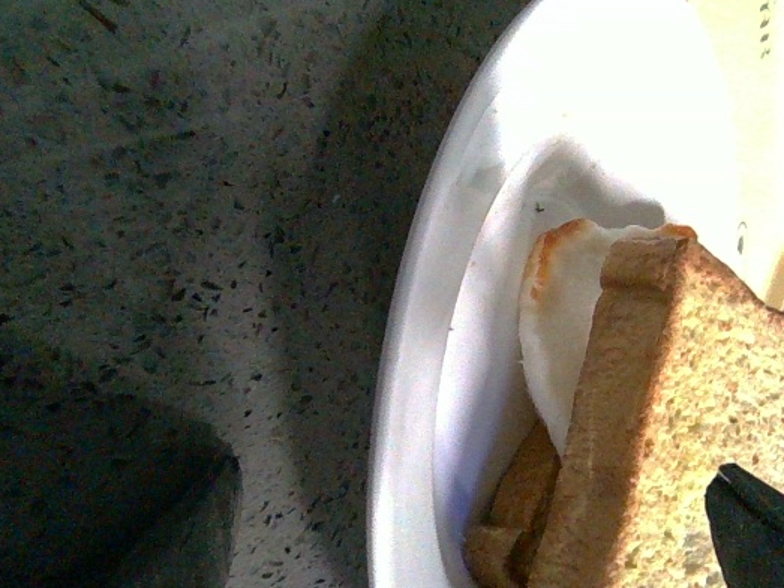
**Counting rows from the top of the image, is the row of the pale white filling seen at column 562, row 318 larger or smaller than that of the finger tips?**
smaller

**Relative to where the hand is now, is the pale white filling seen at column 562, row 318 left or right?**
right

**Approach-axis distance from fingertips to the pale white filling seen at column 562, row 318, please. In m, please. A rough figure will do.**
0.06 m

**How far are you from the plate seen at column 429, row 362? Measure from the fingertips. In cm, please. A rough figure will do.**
2 cm

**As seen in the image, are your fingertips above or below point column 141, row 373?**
below

